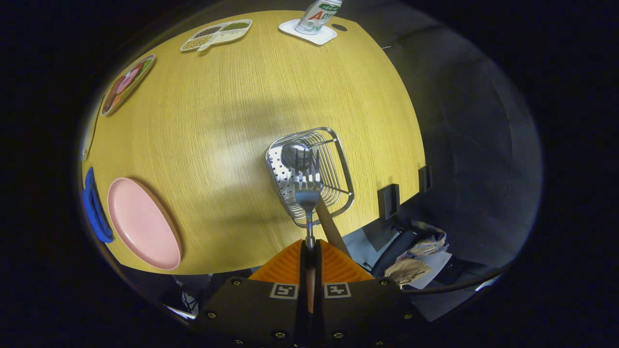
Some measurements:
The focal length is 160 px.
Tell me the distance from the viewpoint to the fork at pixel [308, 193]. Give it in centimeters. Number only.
14.5

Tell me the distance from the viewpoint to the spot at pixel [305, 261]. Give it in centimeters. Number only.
10.2

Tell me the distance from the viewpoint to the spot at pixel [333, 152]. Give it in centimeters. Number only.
27.9

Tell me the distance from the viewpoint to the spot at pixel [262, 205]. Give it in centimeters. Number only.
24.5

